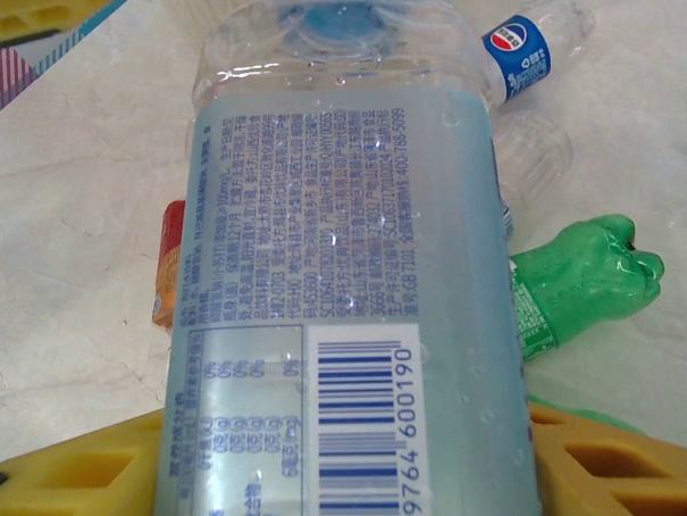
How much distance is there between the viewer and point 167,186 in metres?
0.428

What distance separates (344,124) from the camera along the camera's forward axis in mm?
68

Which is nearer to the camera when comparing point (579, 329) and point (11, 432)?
point (579, 329)

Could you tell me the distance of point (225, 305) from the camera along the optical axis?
0.198 feet

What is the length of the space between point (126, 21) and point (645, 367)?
2.261ft

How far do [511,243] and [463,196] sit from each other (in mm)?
284

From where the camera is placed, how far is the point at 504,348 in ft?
0.199

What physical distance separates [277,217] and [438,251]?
0.076 feet

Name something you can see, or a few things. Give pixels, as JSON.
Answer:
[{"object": "clear bottle", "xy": [346, 209]}]

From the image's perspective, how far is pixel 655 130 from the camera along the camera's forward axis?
350 mm

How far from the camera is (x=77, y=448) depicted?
70 mm

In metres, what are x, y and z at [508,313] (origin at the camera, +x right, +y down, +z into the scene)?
(0.023, 0.008, 0.063)

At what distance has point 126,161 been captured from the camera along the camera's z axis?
45.6 centimetres

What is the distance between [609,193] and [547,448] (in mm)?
322

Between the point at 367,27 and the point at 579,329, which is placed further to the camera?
the point at 579,329

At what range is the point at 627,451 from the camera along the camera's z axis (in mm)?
70

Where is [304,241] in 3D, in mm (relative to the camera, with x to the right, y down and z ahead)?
(-5, -2, 62)

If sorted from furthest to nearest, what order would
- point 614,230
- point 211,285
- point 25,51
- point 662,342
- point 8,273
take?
point 25,51 > point 8,273 > point 662,342 > point 614,230 > point 211,285
